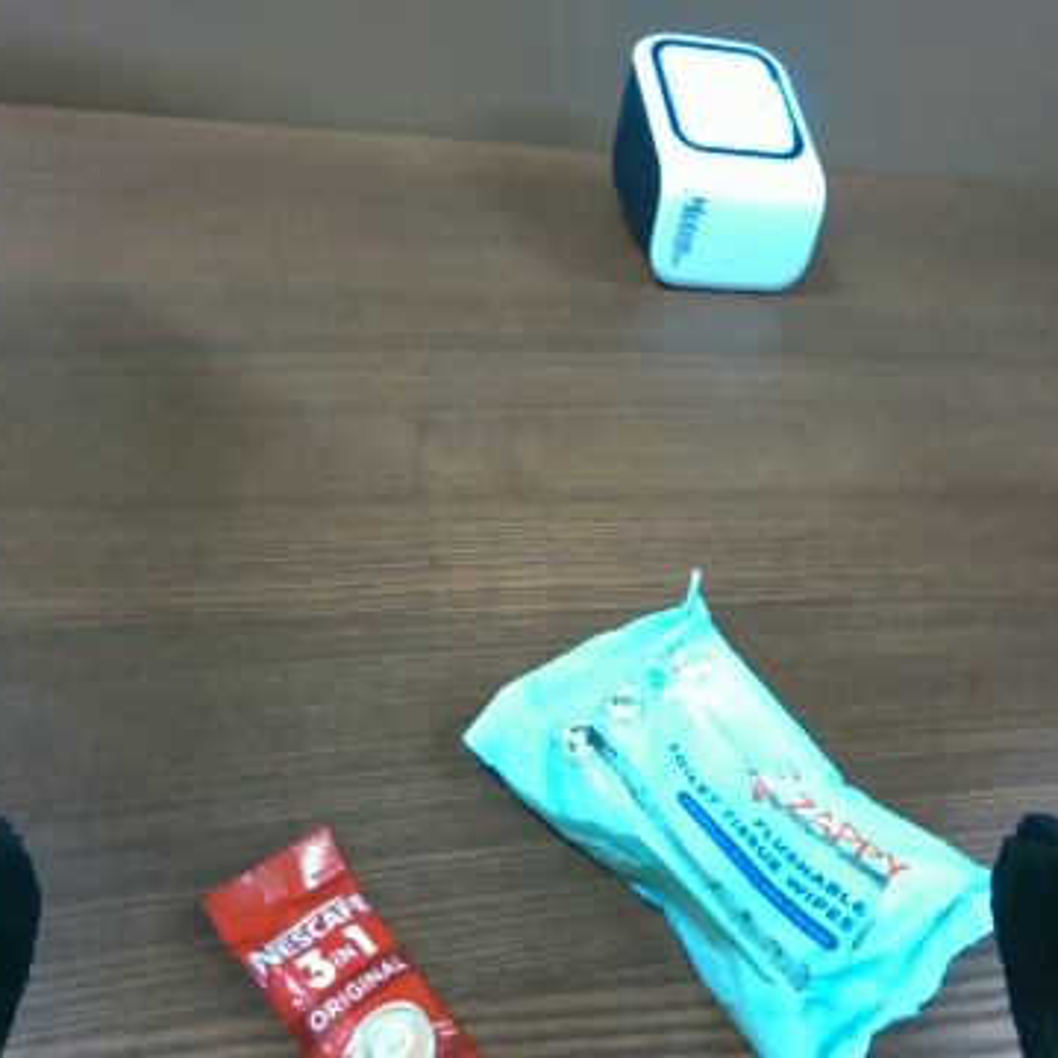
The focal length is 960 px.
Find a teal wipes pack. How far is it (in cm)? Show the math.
Location: (742, 839)
Edges: (577, 649), (918, 1010)
Span in the image = sqrt((918 - 577)^2 + (1010 - 649)^2) = 497 px
True span ≈ 12.0 cm
Depth = focal length * true span / span in the image = 960 * 12.0 / 497 = 23.2 cm
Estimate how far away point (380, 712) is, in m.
0.28
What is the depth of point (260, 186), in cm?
50.2
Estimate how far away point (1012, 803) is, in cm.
28.9
